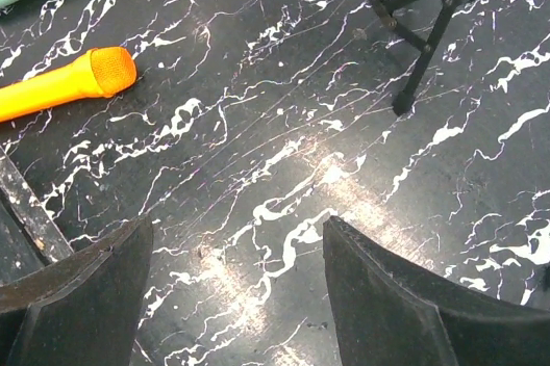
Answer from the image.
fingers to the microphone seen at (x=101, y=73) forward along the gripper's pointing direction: 25 cm
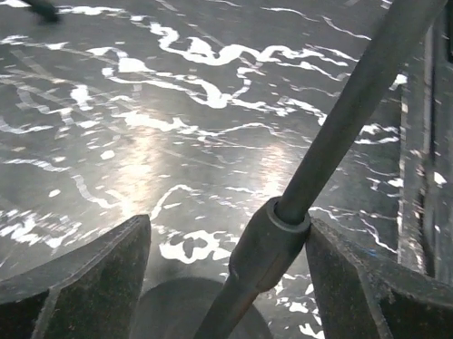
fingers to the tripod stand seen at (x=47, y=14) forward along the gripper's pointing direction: 21 cm
